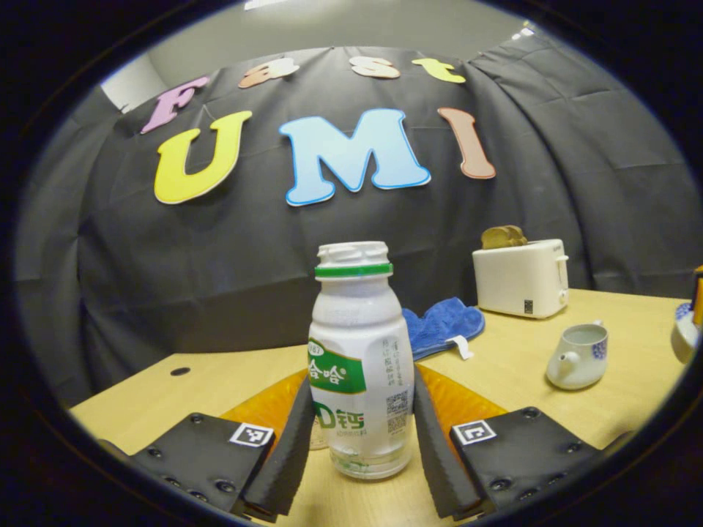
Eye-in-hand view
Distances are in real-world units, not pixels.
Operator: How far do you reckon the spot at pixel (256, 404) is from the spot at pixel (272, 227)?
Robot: 49.1 cm
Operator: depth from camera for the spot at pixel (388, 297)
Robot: 10.7 cm
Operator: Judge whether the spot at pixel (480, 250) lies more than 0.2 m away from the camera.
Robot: Yes
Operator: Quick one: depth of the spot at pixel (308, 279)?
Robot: 53.2 cm
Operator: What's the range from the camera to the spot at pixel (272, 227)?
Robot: 52.5 cm
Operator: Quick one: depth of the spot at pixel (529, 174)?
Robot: 56.8 cm
